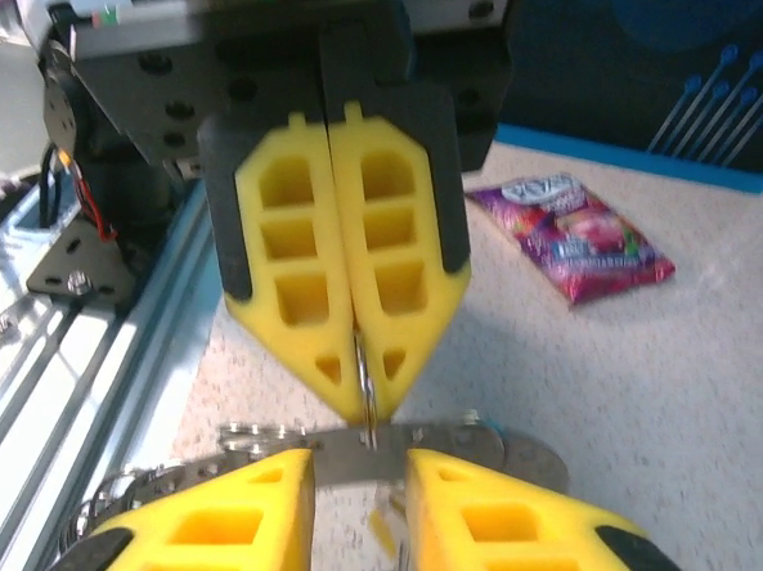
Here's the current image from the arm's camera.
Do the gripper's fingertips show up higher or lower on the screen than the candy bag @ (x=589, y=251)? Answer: lower
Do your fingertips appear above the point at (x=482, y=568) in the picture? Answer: yes
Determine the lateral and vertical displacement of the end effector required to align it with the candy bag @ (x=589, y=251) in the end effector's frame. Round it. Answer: right by 20 cm; down by 9 cm
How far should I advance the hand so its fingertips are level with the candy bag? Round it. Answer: 33 cm
